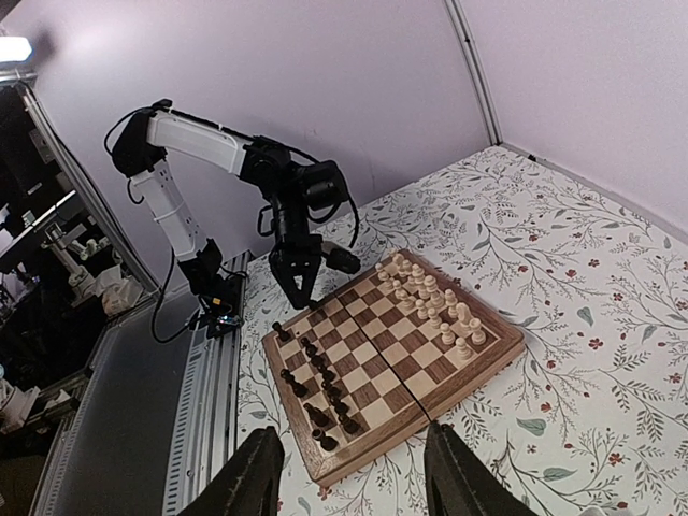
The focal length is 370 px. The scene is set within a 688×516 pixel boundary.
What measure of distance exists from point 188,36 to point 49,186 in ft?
1.95

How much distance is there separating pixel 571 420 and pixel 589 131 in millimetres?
509

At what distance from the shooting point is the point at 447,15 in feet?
2.45

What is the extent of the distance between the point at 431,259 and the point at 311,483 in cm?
39.7

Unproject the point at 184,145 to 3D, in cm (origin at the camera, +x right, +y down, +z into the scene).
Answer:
(-25.7, -17.5, 53.0)

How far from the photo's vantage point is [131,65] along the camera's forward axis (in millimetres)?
672

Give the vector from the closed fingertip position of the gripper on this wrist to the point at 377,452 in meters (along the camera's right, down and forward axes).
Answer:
(0.033, 0.159, 0.262)

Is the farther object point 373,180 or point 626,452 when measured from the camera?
point 373,180

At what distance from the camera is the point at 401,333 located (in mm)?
467

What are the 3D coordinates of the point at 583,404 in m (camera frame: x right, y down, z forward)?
(0.245, 0.154, 0.302)

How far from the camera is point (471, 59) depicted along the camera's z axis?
2.602 ft

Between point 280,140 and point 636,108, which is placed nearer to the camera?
point 636,108

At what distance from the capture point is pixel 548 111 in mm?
630

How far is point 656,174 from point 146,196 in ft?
2.80

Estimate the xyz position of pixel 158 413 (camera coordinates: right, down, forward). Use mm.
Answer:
(-337, 284, 561)

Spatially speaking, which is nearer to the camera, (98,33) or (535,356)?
(535,356)

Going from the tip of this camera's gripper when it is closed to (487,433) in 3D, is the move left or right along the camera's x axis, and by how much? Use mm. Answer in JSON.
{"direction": "right", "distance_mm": 146}

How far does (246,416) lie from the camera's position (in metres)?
0.49

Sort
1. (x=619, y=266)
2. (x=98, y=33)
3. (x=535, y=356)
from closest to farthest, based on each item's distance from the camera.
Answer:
(x=535, y=356), (x=619, y=266), (x=98, y=33)

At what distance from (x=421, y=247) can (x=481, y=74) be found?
1.686 ft

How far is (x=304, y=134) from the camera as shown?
83.4 cm

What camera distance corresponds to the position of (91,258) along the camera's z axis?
1.24m

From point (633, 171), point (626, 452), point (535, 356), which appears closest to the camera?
point (626, 452)

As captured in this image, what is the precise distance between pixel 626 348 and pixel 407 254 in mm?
370

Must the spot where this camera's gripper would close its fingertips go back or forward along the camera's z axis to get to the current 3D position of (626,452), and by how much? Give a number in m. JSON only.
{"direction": "forward", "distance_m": 0.147}

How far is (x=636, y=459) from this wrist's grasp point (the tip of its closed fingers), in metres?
0.33

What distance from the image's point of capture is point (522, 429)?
31.7cm
